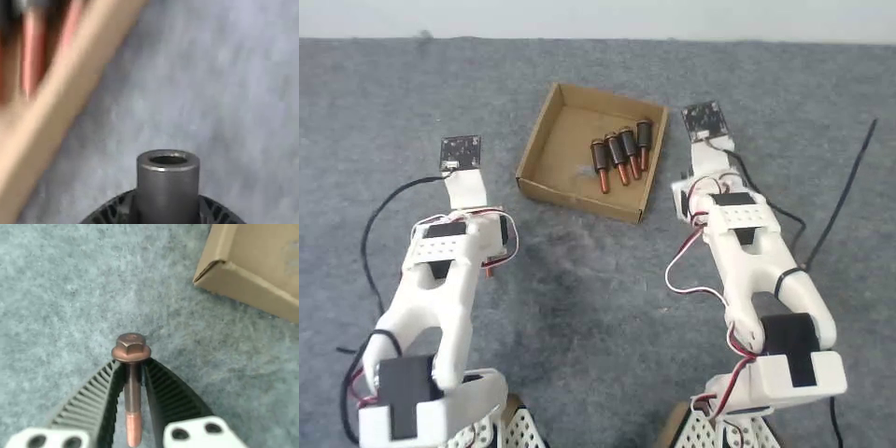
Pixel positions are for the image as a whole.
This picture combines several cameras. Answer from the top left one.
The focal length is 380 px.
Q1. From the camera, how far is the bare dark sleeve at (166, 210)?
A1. around 109 mm

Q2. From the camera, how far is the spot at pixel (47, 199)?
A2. around 151 mm

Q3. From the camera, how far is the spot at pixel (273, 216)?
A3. around 147 mm

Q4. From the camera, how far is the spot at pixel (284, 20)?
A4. around 170 mm

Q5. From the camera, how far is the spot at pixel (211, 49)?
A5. around 167 mm

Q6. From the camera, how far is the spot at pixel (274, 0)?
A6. around 172 mm

